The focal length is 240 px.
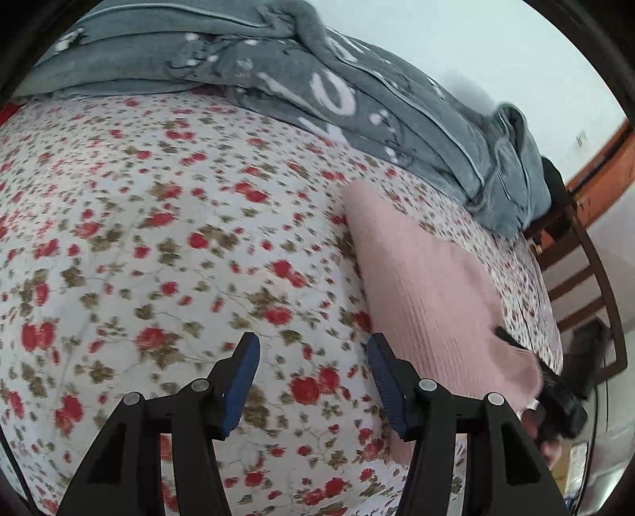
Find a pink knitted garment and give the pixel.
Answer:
(428, 278)

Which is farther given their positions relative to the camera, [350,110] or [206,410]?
[350,110]

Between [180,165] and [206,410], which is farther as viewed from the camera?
[180,165]

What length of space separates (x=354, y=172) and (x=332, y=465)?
388 mm

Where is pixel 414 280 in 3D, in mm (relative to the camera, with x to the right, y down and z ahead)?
(91, 4, 206)

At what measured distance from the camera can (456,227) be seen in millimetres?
444

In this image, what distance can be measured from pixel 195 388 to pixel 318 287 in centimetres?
15.7

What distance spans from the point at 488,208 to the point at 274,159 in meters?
0.553

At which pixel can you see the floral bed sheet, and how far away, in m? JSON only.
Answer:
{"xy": [158, 222], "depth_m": 0.181}

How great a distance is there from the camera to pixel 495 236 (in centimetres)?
58.5

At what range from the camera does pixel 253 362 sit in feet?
0.338

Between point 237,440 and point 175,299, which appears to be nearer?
point 237,440

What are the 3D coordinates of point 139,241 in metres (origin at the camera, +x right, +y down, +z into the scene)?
(-0.144, -0.028, 0.164)

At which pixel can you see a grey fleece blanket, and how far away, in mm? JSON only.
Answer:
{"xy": [357, 91], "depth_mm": 333}

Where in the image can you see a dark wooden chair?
[597, 268]

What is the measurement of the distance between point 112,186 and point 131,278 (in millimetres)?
112

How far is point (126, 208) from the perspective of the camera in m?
0.170

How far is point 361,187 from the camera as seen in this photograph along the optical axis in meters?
0.283

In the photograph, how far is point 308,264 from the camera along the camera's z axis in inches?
9.01

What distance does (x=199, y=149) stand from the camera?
0.831 ft

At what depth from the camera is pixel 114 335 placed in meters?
0.123
